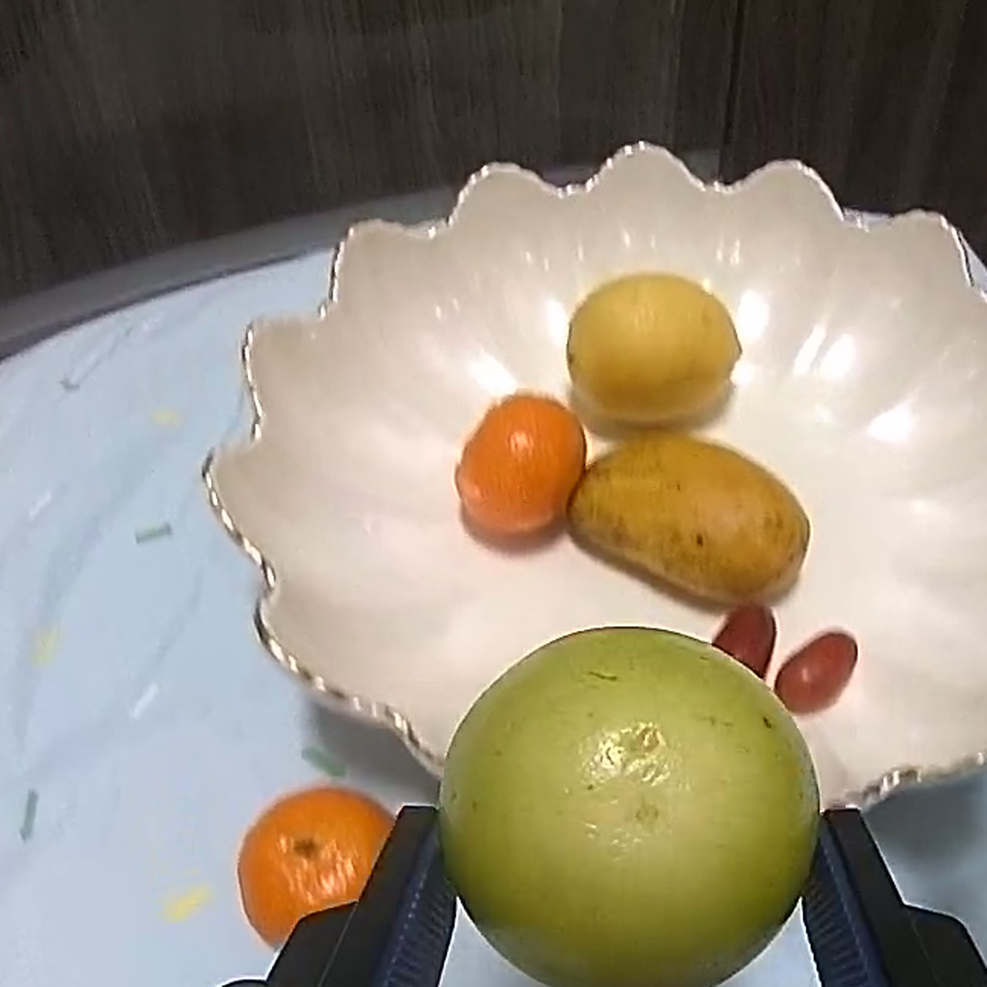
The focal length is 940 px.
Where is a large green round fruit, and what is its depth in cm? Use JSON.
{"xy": [625, 812], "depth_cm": 9.5}
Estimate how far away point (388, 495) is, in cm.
31.0
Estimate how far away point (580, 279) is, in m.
0.36
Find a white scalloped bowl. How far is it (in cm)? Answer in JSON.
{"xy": [913, 408], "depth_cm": 34.4}
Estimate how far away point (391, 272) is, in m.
0.33
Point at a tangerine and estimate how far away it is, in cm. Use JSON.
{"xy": [314, 847], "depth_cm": 21.5}
